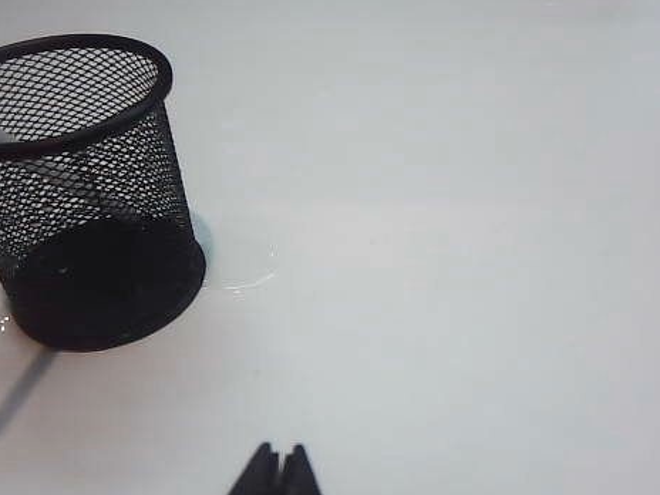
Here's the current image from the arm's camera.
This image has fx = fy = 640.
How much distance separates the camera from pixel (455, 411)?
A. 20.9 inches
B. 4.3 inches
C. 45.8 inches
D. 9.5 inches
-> D. 9.5 inches
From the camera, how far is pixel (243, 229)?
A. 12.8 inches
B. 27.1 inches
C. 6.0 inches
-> A. 12.8 inches
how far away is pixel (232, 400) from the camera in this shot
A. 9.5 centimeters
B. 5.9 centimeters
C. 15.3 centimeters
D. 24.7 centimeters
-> D. 24.7 centimeters
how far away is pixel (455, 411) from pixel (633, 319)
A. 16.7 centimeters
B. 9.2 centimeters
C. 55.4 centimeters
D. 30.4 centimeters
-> B. 9.2 centimeters
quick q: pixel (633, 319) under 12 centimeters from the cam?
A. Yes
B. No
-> B. No
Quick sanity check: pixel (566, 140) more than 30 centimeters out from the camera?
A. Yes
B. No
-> A. Yes
